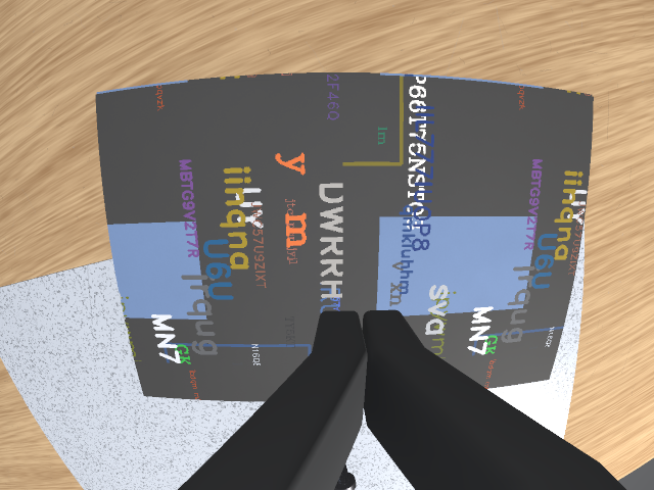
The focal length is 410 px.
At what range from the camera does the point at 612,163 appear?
0.185 m

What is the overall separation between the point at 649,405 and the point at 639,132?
0.224m

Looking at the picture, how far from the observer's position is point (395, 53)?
167mm

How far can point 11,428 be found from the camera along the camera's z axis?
226mm

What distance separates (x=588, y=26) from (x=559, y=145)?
0.077m

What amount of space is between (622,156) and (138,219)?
0.251m

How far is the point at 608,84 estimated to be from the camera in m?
0.172

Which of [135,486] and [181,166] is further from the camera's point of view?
[135,486]

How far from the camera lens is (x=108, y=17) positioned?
0.505ft

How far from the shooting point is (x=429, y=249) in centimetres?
17.3

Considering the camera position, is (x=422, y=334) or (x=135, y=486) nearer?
(x=422, y=334)

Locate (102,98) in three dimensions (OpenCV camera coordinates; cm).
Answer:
(-9.4, -6.2, 14.7)

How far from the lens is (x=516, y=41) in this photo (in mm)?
166

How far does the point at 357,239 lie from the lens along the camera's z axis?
0.170m

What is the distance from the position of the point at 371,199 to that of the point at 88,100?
143 millimetres

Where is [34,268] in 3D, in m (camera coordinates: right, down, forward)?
(-0.165, 0.014, 0.189)
